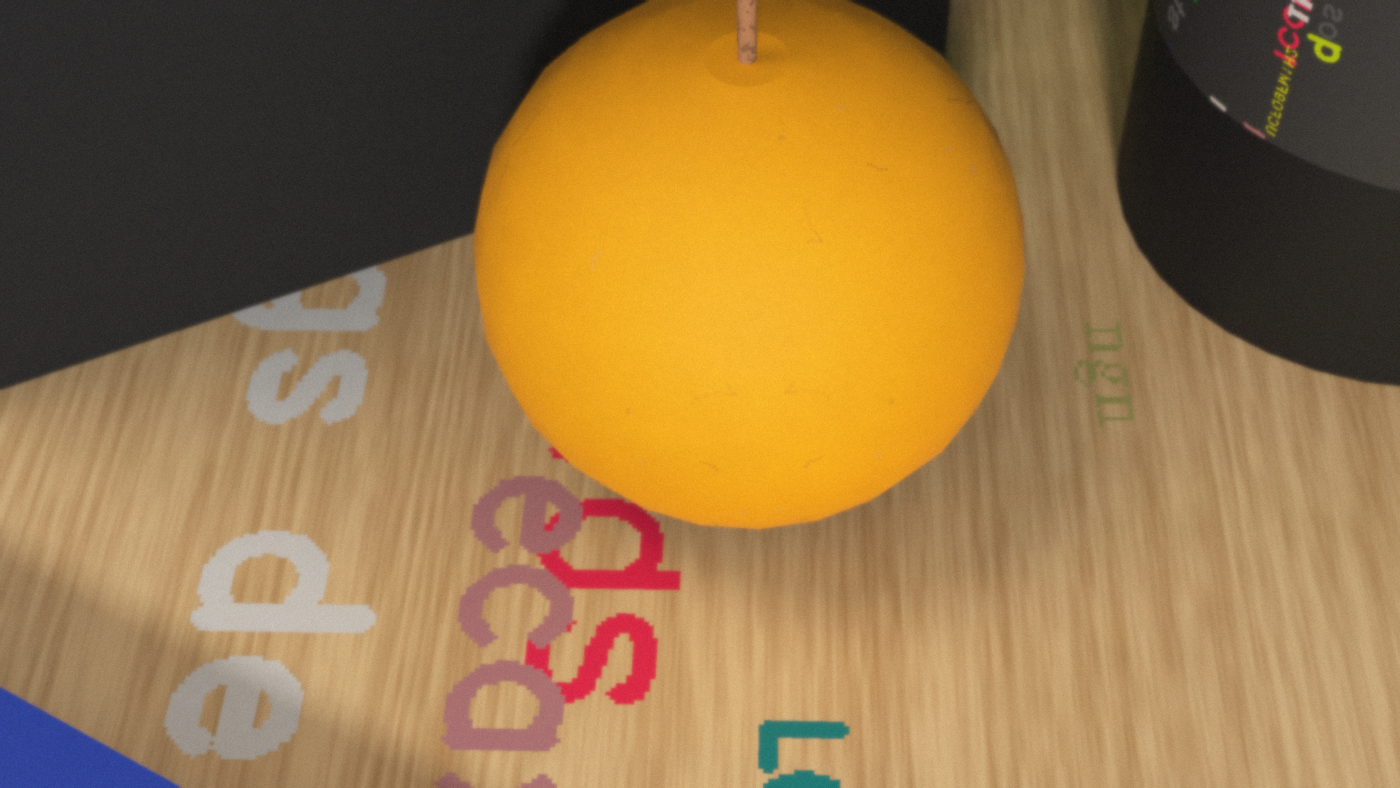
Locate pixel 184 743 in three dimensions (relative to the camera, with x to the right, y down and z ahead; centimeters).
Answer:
(-7.1, 4.8, 26.3)

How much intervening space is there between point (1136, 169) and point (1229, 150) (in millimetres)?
31

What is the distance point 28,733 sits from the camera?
0.250 meters

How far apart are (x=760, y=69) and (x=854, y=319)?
0.114ft

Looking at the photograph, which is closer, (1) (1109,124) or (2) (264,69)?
(2) (264,69)

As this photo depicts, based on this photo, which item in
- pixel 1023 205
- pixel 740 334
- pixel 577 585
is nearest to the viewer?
pixel 740 334

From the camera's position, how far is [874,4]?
33.1 centimetres

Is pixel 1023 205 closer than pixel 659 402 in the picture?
No

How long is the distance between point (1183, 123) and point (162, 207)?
15.9cm

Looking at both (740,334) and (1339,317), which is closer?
(740,334)

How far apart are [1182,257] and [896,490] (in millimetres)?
64

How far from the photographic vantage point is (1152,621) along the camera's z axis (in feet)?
0.892

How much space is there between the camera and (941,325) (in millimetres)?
243

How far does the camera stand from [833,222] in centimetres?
23.4

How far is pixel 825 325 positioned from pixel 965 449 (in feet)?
0.215

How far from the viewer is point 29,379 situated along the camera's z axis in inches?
12.09

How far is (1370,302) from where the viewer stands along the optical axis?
0.288 m

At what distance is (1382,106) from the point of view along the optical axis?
0.262 metres

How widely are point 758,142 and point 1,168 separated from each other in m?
0.117

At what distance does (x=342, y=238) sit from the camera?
0.315m

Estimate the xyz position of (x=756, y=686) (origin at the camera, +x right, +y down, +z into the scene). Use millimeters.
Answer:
(8, 41, 266)

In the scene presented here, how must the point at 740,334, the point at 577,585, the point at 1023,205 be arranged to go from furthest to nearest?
the point at 1023,205 → the point at 577,585 → the point at 740,334

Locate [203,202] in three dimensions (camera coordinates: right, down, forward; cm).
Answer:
(-7.8, -3.0, 29.7)
